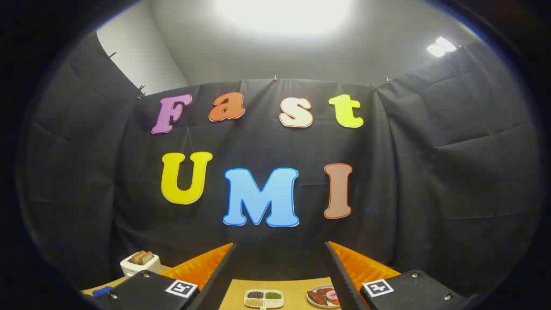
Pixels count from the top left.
From the camera's viewpoint, the closer of the white divided dish at (263, 300) and the point at (367, 55) is the white divided dish at (263, 300).
The distance of the white divided dish at (263, 300) from the point at (251, 196) is about 48.6 cm.
The vector from the point at (271, 256) to the point at (367, 55) has a length of 224.9 cm.
For the point at (251, 196) versus the point at (299, 127), the deeper object is the point at (299, 127).
The segment joining the point at (299, 127) and the point at (295, 142) has a length of 8.7 cm.
In this image, the depth of the point at (205, 232) is roughly 64.3 cm.
The 3D distance between the point at (205, 232) and the point at (298, 304) comes to 51.0 cm.
